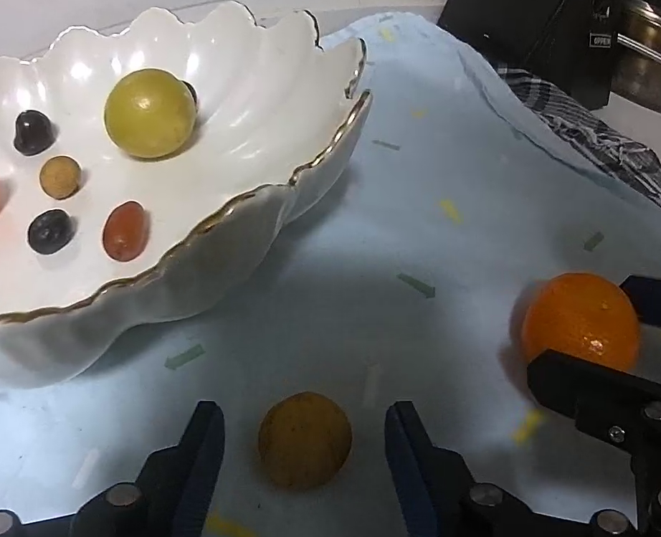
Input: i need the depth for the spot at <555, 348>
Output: 128 mm
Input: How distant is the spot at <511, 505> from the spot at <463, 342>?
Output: 82 mm
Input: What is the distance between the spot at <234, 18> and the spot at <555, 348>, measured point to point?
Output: 249 mm
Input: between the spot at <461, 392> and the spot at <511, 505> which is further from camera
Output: The spot at <461, 392>
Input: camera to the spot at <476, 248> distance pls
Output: 184 mm
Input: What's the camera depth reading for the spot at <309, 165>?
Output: 119 mm
